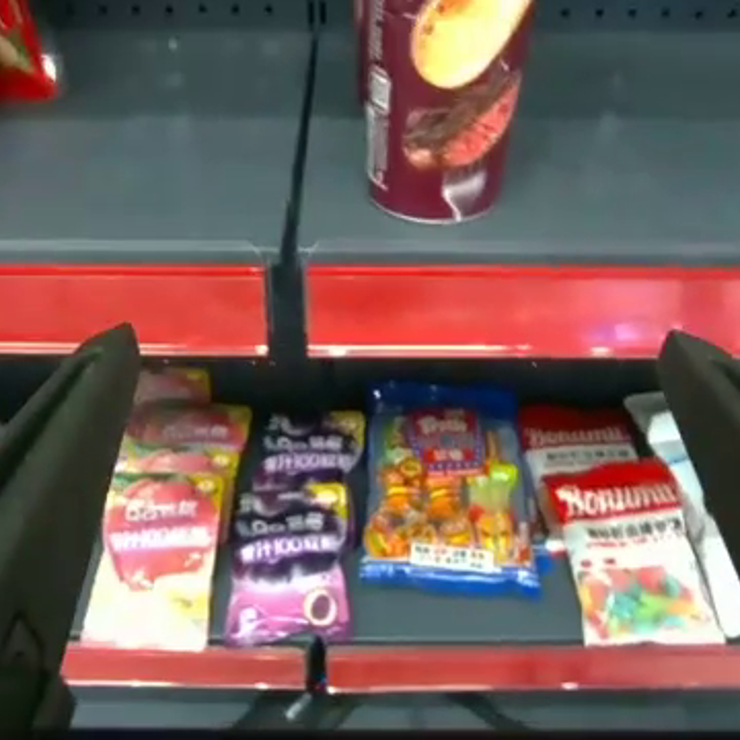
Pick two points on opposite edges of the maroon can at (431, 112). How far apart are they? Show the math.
True span ≈ 6.3 cm
Edges: (364, 112), (514, 112)
Apparent span = 514 - 364 = 150 px
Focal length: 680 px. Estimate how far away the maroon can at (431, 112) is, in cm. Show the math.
Distance = focal length · true span / apparent span = 680 · 6.3 / 150 = 28.6 cm
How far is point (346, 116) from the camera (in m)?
0.383
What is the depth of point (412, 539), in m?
0.608
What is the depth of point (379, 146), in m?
0.296
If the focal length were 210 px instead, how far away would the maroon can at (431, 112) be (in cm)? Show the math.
Distance = focal length · true span / apparent span = 210 · 6.3 / 150 = 8.8 cm
